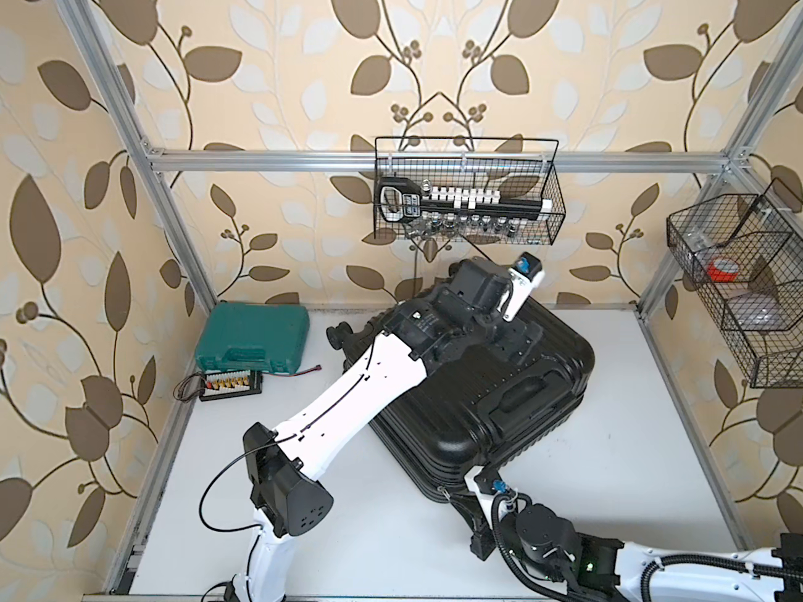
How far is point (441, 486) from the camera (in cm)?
80.5
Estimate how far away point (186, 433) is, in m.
1.007
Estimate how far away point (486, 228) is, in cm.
91.5
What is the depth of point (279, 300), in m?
1.270
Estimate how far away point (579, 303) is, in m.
1.269
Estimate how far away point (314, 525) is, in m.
0.543
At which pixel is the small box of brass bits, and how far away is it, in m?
(224, 383), 1.057 m
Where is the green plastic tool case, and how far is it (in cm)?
(225, 342), 107.8 cm
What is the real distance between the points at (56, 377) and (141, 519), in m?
0.362
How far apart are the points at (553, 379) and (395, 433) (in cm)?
30.8
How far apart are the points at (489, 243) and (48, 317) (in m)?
0.920
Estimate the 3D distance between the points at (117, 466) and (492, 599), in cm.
73.4
